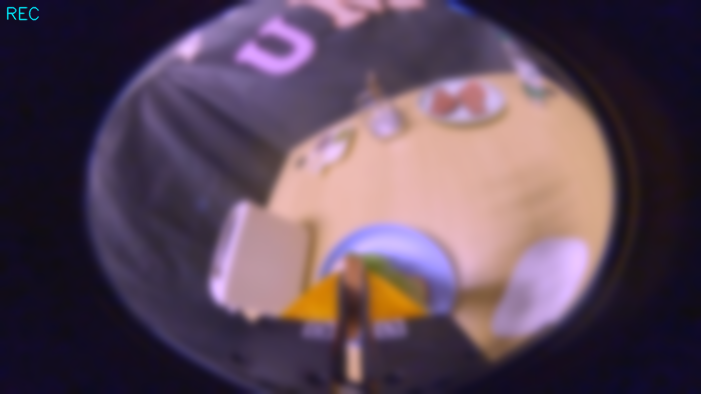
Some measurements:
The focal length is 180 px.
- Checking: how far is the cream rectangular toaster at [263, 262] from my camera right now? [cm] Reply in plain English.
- The cream rectangular toaster at [263, 262] is at a depth of 25.0 centimetres.
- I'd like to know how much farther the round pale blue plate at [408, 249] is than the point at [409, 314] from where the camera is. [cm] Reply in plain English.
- With the point at [409, 314] set to zero depth, the round pale blue plate at [408, 249] sits at 14.7 centimetres.
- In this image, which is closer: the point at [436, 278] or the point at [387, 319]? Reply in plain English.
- Of the point at [436, 278] and the point at [387, 319], the lower depth value goes to the point at [387, 319].
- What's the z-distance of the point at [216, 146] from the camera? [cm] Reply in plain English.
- Relative to the camera, the point at [216, 146] sits at a depth of 59.5 centimetres.
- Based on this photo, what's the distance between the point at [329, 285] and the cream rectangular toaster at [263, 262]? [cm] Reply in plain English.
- The distance separating the point at [329, 285] and the cream rectangular toaster at [263, 262] is roughly 19.3 centimetres.
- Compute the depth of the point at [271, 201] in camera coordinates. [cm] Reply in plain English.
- The camera is separated from the point at [271, 201] by 62.0 centimetres.
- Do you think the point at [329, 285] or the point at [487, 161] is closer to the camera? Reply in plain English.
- For the point at [329, 285] versus the point at [487, 161], closer to the camera is the point at [329, 285].
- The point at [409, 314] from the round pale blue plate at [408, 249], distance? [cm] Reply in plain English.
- The real-world distance between the point at [409, 314] and the round pale blue plate at [408, 249] is approximately 15.2 centimetres.
